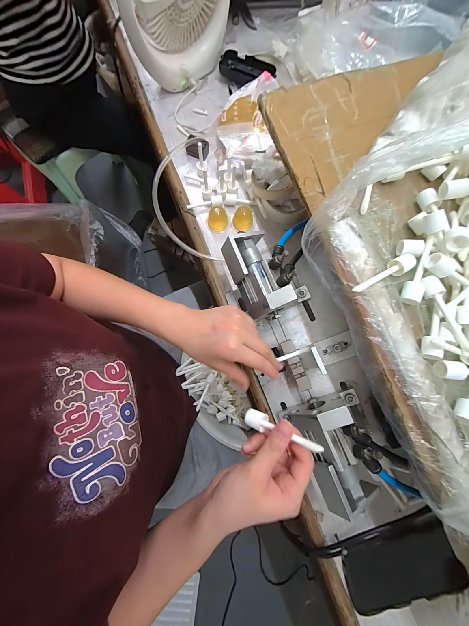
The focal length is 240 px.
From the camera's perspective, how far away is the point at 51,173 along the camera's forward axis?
84.8cm

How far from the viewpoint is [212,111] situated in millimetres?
485

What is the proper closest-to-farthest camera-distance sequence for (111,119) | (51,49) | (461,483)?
(461,483) < (51,49) < (111,119)

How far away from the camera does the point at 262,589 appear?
1.107 meters

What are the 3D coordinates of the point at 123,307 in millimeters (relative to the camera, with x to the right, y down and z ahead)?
(-139, -7, 300)

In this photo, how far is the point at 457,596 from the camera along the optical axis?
336 millimetres

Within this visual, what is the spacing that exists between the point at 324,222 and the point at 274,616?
1592mm

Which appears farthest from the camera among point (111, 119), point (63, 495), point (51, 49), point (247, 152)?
point (111, 119)

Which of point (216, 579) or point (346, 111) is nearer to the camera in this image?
point (346, 111)

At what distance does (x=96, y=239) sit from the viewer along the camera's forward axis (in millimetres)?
707

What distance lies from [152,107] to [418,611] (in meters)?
0.937

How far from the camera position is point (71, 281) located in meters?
0.303

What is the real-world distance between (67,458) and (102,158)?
5.094 feet

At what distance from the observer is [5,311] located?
0.634 ft

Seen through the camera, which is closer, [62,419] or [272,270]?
[62,419]

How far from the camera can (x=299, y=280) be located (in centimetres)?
37.0

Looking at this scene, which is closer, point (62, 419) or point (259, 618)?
point (62, 419)

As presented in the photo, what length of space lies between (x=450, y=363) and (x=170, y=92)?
0.654 meters

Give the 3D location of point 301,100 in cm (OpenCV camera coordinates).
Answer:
(9.0, -28.4, 32.2)

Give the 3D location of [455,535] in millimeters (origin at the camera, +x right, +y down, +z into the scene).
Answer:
(201, 202, 218)

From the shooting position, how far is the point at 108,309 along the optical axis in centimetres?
30.4

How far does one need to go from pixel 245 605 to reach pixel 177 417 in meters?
1.358

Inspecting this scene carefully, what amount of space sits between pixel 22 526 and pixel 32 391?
85mm
